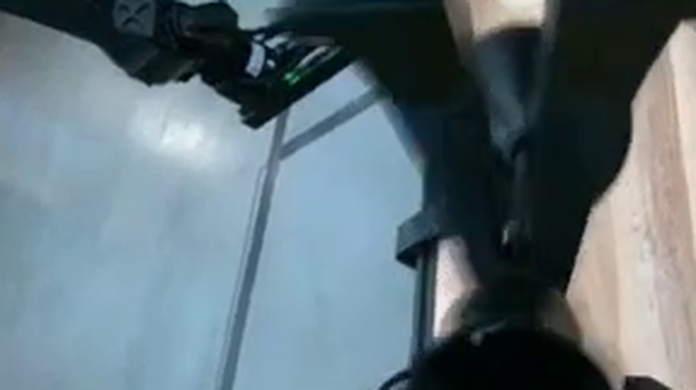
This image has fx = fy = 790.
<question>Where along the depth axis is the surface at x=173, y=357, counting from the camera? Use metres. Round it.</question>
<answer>About 2.8 m.</answer>
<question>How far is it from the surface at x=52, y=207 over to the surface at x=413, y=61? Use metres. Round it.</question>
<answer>About 4.4 m.</answer>
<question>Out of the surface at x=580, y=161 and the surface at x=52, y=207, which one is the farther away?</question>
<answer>The surface at x=52, y=207.</answer>
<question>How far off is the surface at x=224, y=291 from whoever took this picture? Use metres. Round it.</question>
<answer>About 2.7 m.</answer>
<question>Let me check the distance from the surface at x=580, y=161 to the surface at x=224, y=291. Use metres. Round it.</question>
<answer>About 2.7 m.</answer>
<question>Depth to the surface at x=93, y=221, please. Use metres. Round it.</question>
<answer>About 3.8 m.</answer>
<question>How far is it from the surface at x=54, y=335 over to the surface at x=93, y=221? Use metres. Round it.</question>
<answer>About 0.5 m.</answer>
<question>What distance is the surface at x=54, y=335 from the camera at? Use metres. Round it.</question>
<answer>About 3.6 m.</answer>
